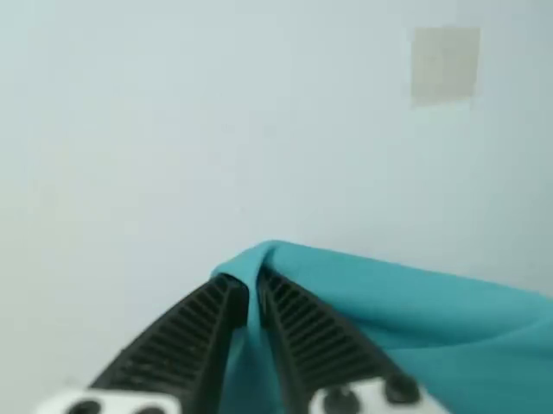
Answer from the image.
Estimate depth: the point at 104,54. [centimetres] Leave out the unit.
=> 28.9
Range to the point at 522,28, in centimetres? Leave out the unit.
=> 34.5
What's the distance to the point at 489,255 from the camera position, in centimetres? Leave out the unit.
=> 39.2
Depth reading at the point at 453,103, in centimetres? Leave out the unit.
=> 36.3
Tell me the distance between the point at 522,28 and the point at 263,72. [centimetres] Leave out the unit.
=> 23.6
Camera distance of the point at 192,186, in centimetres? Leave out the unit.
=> 31.6
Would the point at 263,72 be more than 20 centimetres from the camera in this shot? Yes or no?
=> Yes.
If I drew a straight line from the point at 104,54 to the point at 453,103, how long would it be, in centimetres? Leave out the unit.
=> 30.1
